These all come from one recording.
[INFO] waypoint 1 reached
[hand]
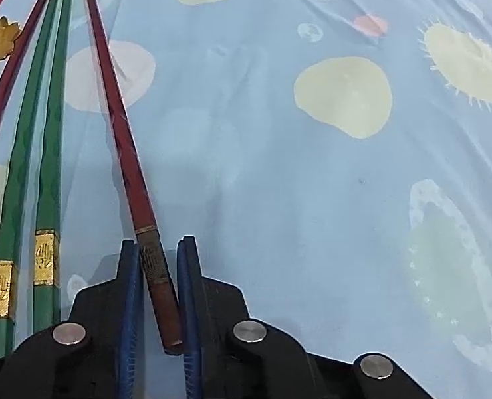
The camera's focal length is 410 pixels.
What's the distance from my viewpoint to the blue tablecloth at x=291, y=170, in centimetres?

It's about 14.8cm away.

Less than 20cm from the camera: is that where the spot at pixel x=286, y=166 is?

yes

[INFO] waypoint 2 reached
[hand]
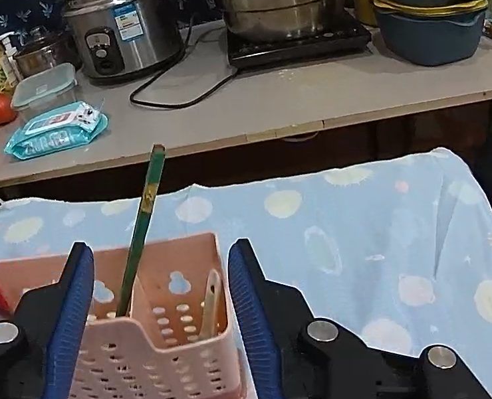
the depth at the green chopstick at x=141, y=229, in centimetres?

Roughly 25.0cm from the viewpoint.

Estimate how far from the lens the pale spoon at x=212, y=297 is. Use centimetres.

28.8cm from the camera.

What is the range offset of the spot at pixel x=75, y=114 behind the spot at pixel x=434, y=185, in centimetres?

The gap is 21.2cm.

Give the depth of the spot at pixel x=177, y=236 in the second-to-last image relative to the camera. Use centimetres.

That's 13.1cm.

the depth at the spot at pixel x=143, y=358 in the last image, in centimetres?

24.3cm, roughly.

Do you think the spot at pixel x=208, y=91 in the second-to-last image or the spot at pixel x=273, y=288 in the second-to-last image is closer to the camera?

The spot at pixel x=273, y=288 in the second-to-last image is the nearer one.

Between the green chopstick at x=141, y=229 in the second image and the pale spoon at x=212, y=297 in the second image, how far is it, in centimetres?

I'd say 7.6cm.

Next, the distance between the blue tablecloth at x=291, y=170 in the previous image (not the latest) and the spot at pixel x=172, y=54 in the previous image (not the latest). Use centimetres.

Roughly 8.0cm in a straight line.

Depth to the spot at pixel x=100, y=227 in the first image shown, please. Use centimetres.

Maybe 12.9cm.

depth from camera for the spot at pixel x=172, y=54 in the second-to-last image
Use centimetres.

Around 17.8cm.

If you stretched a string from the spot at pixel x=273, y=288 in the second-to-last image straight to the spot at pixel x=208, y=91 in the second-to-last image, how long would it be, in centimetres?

Close to 8.6cm.

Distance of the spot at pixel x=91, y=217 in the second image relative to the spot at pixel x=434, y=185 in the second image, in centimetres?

Approximately 44.2cm.

